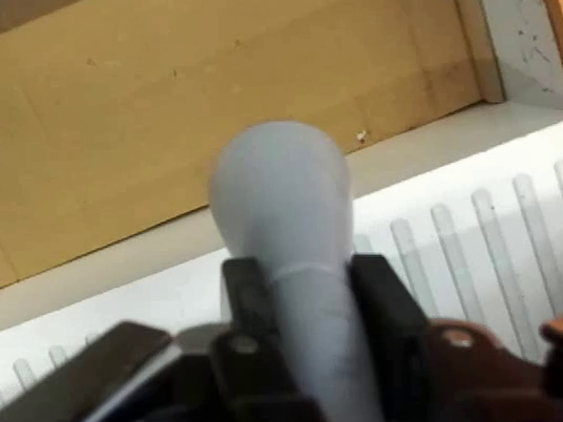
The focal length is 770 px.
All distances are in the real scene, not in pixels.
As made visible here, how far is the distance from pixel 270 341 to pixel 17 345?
0.25m

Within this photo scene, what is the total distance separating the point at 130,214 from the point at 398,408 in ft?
1.03

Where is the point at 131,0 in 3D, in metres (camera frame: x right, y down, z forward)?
(-0.079, -0.111, 0.402)

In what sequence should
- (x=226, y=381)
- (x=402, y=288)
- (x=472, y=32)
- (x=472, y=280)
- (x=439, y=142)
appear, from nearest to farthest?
(x=226, y=381) < (x=402, y=288) < (x=472, y=280) < (x=439, y=142) < (x=472, y=32)

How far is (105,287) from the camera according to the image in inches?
14.00

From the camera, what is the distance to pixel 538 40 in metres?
0.37

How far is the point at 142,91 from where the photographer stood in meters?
0.42

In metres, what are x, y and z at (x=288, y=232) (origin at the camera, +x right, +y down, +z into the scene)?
(0.001, 0.005, 0.169)

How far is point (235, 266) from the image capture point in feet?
0.54

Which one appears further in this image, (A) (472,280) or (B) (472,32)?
(B) (472,32)

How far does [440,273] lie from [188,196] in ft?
0.50

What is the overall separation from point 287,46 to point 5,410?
33.9cm

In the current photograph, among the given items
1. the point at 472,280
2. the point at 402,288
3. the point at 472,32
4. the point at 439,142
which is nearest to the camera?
the point at 402,288

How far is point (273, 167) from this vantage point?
0.18m

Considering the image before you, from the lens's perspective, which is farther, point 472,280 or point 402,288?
point 472,280

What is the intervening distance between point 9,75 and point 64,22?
0.136 ft

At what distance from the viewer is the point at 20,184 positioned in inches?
16.56

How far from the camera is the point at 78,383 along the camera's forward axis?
0.11 metres

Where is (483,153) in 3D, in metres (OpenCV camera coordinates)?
(0.086, -0.025, 0.346)

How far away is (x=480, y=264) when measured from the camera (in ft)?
1.17

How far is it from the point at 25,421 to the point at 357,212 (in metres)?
0.26

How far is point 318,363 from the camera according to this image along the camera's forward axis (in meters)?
0.14

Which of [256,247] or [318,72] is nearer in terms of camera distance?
[256,247]
